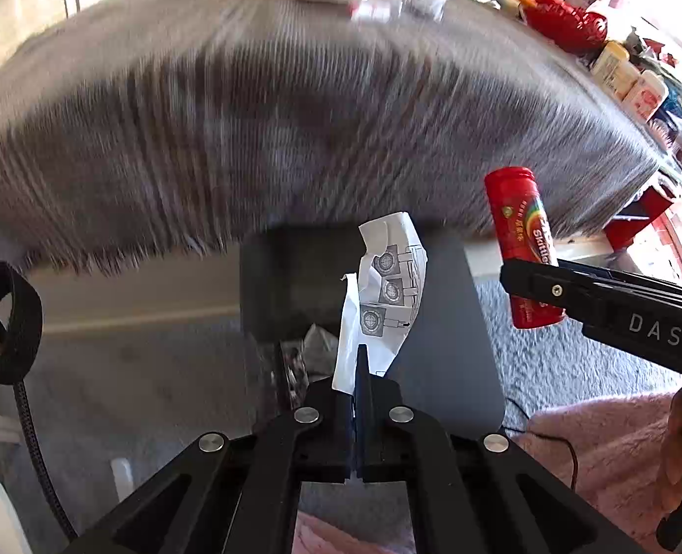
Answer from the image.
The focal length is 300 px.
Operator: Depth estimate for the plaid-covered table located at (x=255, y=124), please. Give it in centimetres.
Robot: Its depth is about 13.3 cm.
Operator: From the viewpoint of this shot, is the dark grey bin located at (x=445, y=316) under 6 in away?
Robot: no
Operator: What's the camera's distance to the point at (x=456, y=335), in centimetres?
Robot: I'd say 22.4 cm.
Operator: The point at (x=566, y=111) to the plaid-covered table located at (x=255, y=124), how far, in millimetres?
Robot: Around 204 mm, point to point.
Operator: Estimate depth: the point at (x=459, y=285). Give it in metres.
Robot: Roughly 0.244 m from the viewpoint.
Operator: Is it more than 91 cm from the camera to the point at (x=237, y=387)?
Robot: no
